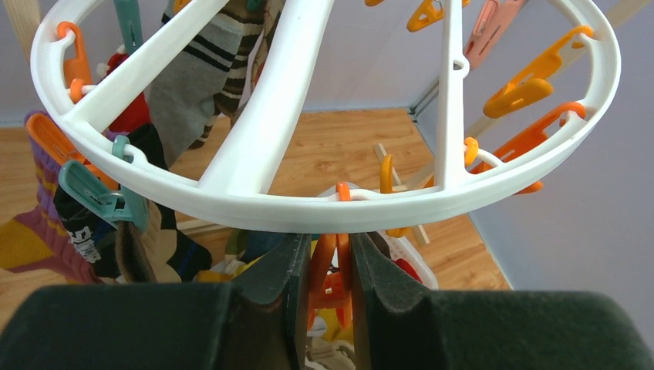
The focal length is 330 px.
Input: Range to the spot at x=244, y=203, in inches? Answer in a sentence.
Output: The camera is separated from the spot at x=244, y=203 by 4.4in.
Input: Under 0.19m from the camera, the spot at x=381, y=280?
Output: Yes
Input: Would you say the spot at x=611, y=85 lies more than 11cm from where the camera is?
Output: Yes
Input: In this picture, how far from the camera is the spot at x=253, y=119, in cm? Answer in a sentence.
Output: The spot at x=253, y=119 sits 13.8cm from the camera.
